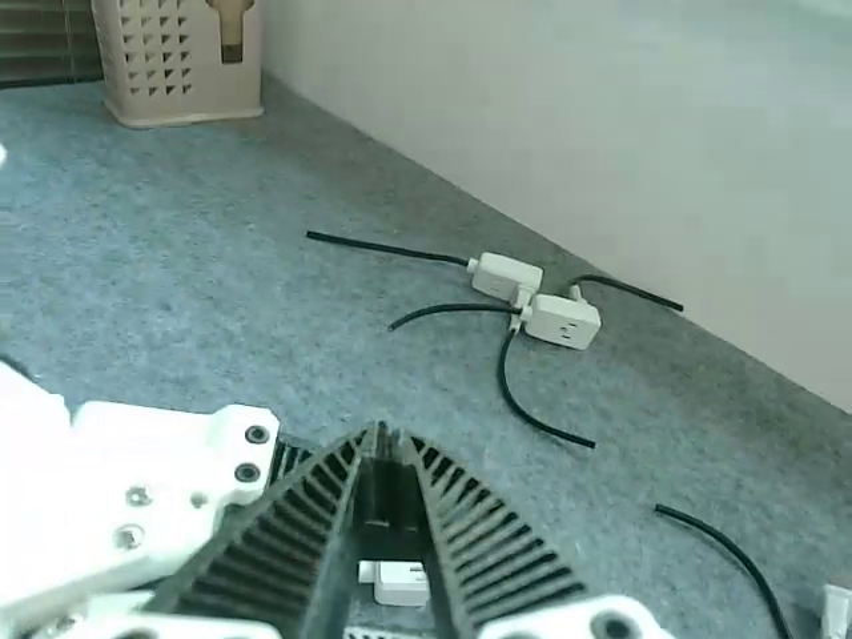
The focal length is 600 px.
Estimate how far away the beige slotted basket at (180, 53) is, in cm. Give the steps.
Real size ≈ 15.5 cm
Opposite edges: (102, 64), (259, 61)
Size in the image = √((259 − 102)² + (64 − 61)²) = 157 px
Depth = focal length × real size / size in the image = 600 × 15.5 / 157 = 59.2 cm
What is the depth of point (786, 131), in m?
0.434
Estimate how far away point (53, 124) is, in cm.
57.0
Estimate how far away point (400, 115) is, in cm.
67.2
